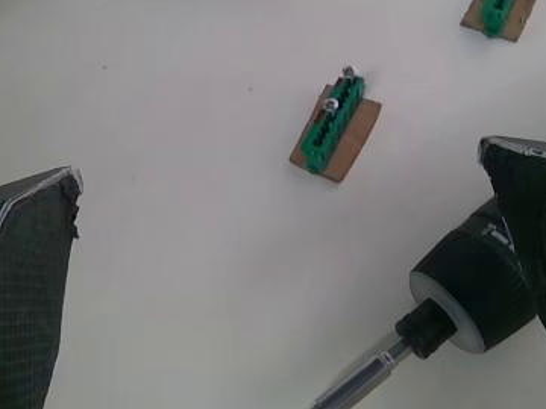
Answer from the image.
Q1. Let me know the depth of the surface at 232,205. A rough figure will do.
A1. approx. 255 mm

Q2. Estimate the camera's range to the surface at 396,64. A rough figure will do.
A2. approx. 277 mm

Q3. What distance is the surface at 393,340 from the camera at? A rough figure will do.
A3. approx. 223 mm

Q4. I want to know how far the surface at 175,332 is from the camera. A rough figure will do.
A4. approx. 234 mm

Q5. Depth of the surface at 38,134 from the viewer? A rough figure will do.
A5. approx. 286 mm

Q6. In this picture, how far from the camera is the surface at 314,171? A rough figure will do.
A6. approx. 255 mm

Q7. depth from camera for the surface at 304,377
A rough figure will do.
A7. approx. 221 mm

